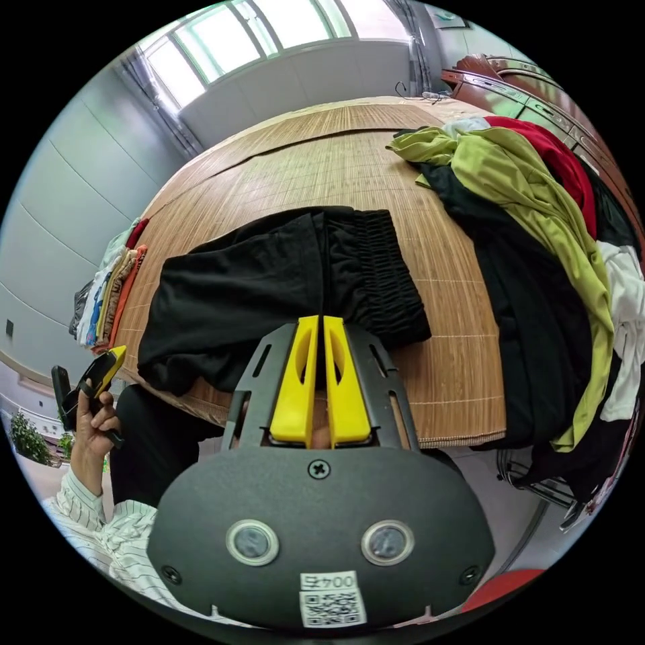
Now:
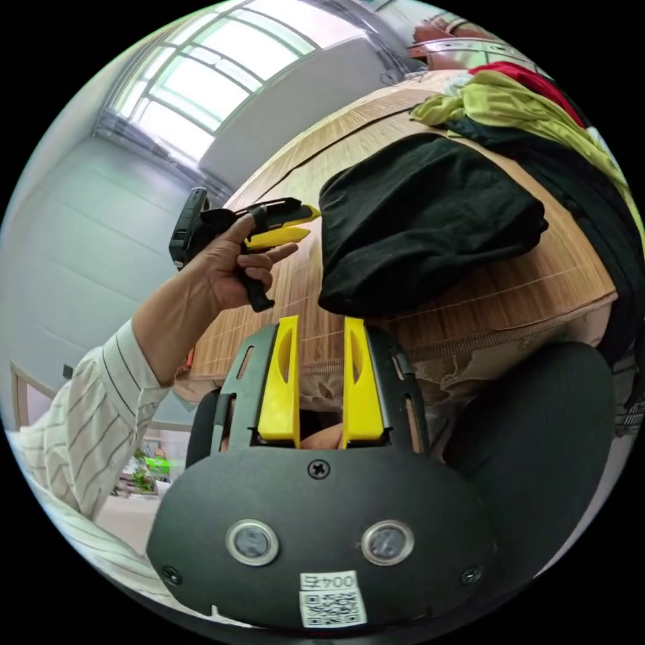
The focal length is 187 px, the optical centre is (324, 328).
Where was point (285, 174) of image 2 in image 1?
[246, 158]
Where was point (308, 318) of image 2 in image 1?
hidden
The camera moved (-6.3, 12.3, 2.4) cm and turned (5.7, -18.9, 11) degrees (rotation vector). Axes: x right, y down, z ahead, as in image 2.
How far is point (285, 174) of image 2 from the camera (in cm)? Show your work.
Match in image 1: (246, 158)
Lens distortion: too large to triangulate
Estimated depth ≈ 70.0 cm
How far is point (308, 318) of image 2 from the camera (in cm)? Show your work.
Match in image 1: hidden, so can't triangulate
Estimated depth ≈ 29.6 cm
